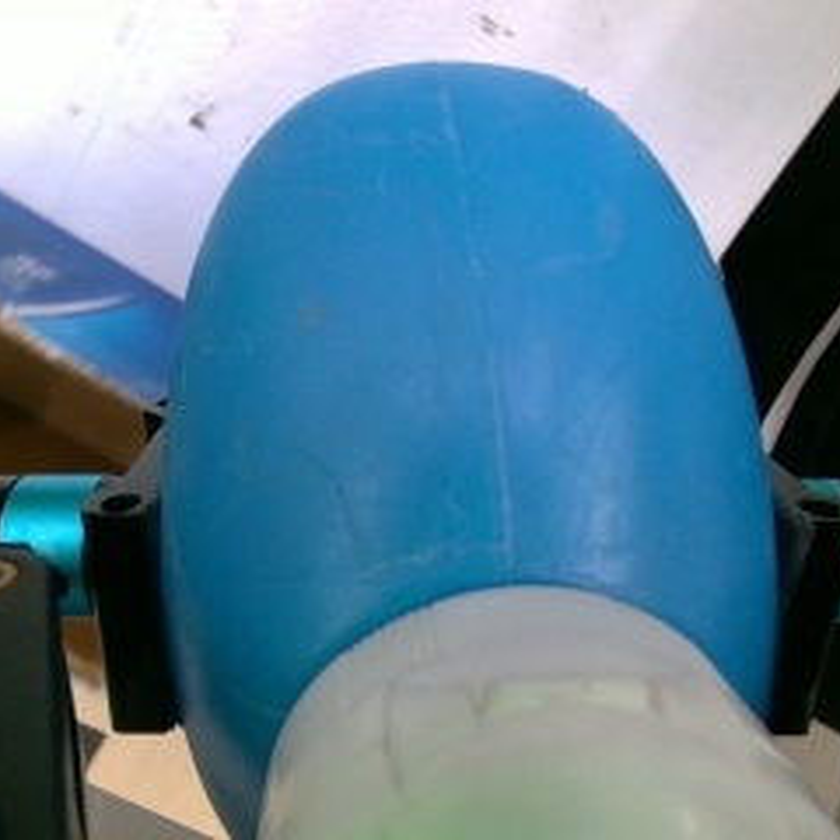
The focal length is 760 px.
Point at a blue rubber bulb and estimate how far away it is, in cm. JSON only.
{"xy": [463, 421], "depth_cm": 7.1}
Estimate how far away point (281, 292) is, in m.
0.078
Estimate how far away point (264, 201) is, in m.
0.084
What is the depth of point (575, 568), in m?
0.069
